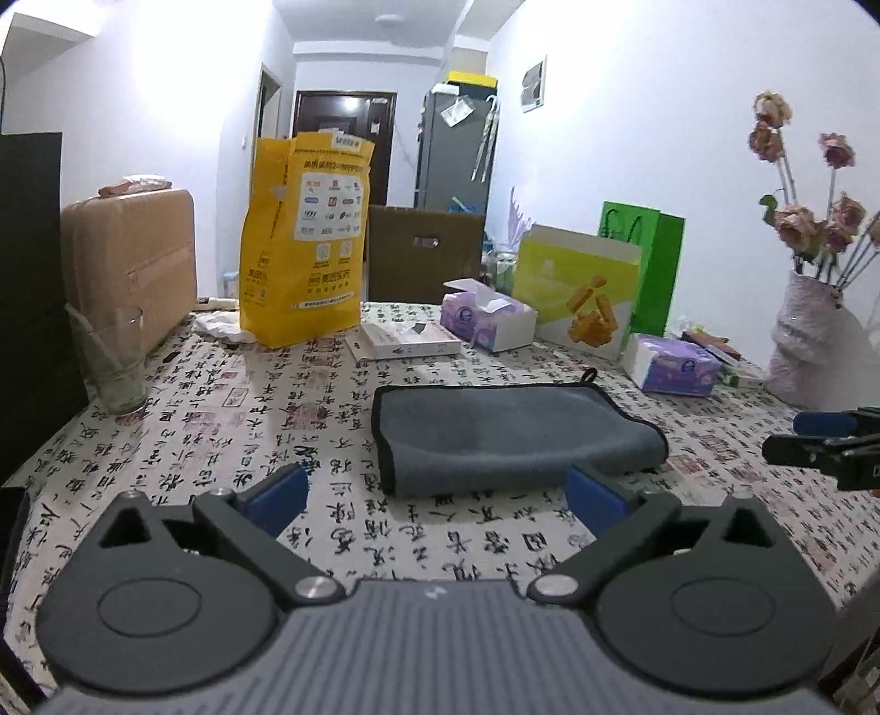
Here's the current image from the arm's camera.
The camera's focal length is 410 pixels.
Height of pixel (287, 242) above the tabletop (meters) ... 0.15
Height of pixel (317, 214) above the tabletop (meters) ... 0.19
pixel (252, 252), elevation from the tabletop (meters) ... 0.13
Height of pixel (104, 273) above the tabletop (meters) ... 0.15
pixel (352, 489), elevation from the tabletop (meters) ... 0.00
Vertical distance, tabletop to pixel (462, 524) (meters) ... 0.00
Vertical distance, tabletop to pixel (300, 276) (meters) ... 0.10
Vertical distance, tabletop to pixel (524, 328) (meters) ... 0.03
